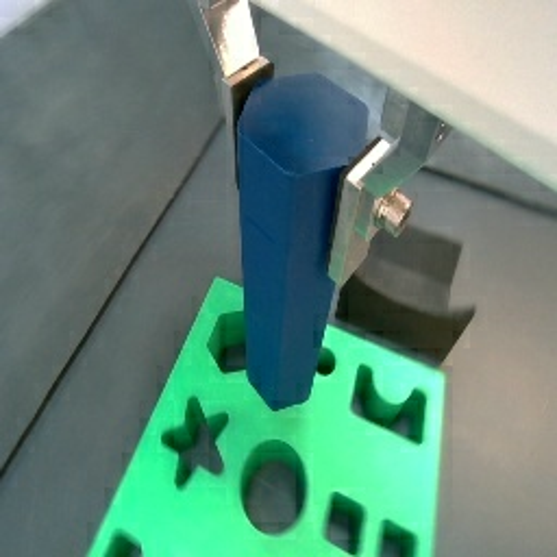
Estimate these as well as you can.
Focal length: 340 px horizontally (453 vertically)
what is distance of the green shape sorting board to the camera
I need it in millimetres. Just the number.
272
